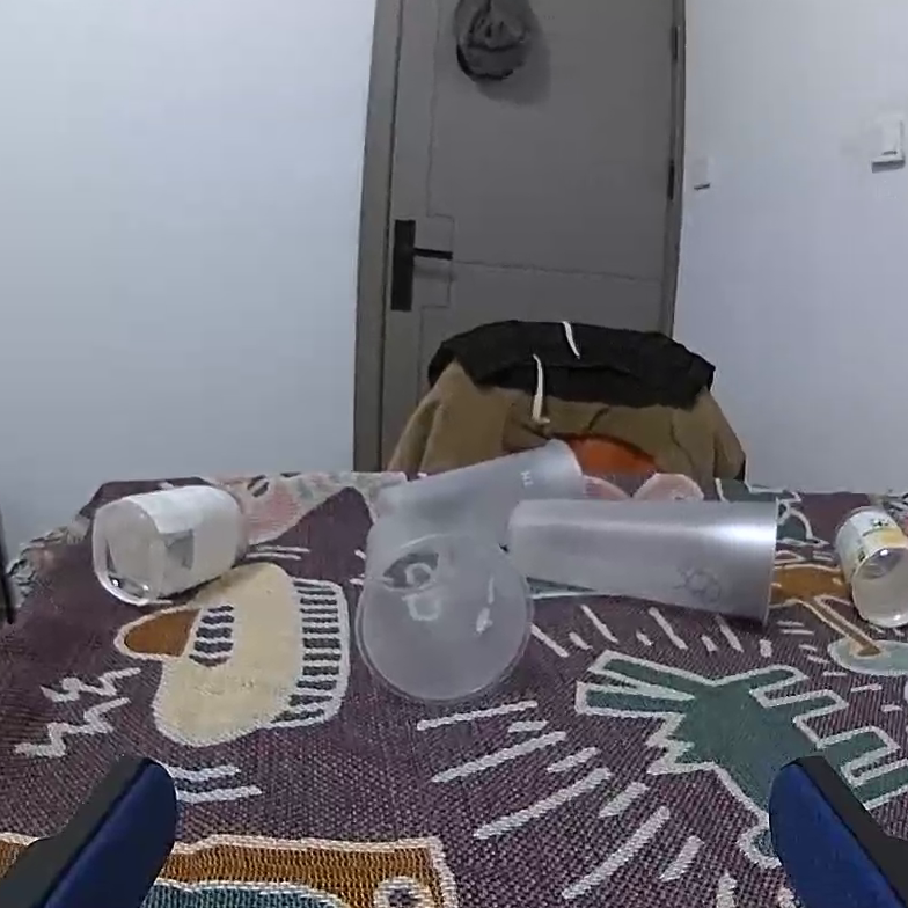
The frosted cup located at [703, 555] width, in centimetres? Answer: Around 6.5 centimetres across.
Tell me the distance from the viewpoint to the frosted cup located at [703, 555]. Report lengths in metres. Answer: Roughly 0.443 metres.
